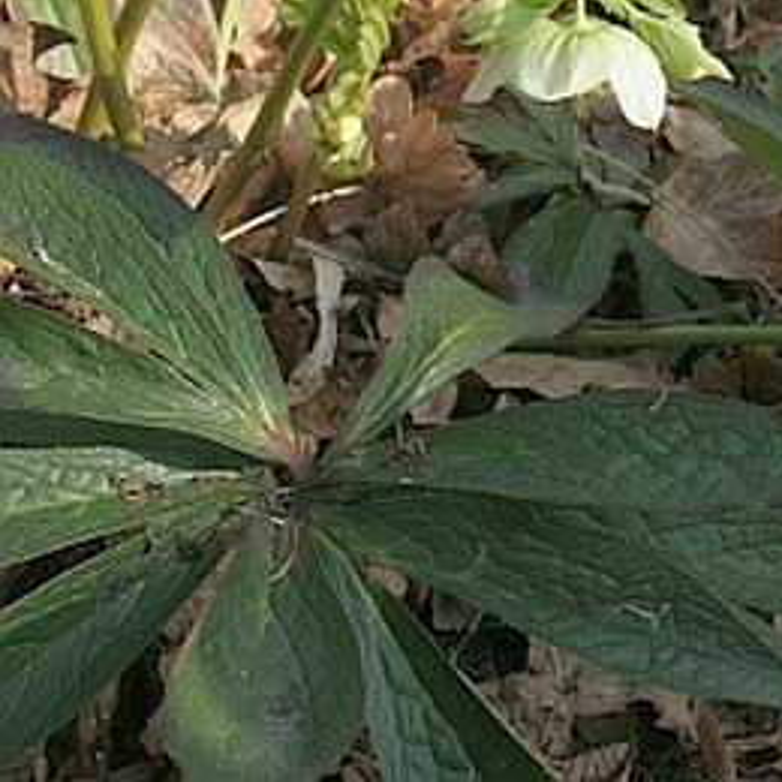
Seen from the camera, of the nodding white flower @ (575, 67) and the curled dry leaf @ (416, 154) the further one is the curled dry leaf.
